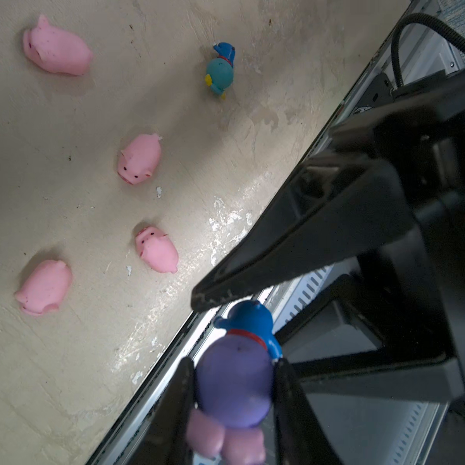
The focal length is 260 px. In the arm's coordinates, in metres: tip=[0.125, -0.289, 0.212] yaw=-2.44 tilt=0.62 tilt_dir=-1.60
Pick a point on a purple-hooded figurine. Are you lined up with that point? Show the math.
Purple-hooded figurine: pixel (234, 386)
Spot straight below the gripper: (239, 374)
Gap right in the image ~ -0.007 m
Gap up in the image ~ 0.004 m
Image right, in the arm's axes = (cos(yaw), sin(yaw)) = (cos(-2.44), sin(-2.44)) = (-0.764, -0.645)
Image up, in the arm's axes = (-sin(yaw), cos(yaw)) = (0.645, -0.764)
Move = gap right * image right + gap up * image up = -0.007 * (-0.764, -0.645) + 0.004 * (0.645, -0.764) = (0.008, 0.001) m
New position = tip + move = (0.125, -0.289) + (0.008, 0.001) = (0.133, -0.288) m
Length of the move = sqrt(0.008**2 + 0.001**2) = 0.008 m
Lined up (within 0.02 m)? 0.008 < 0.02, so yes
